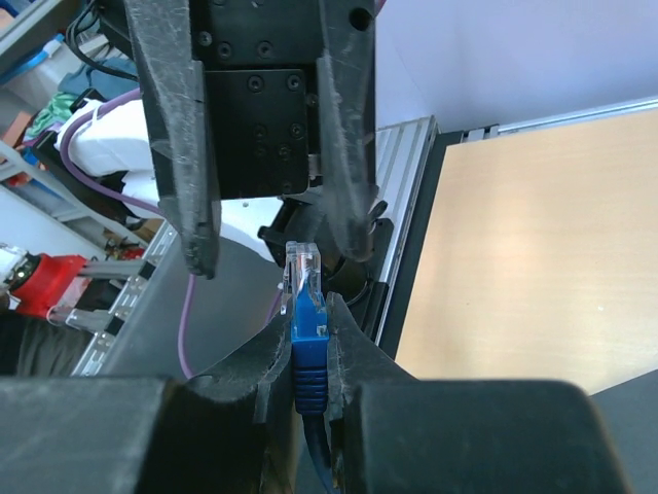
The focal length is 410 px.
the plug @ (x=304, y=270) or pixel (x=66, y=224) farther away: Pixel (x=66, y=224).
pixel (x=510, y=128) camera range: 53.8 cm.
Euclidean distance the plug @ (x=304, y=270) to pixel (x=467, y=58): 49.3 cm.
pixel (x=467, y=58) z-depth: 51.0 cm.
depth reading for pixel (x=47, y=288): 100.1 cm.
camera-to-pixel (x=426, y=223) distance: 50.1 cm.
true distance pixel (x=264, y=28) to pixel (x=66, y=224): 303.5 cm.
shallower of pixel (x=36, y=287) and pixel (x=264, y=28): Pixel (x=264, y=28).
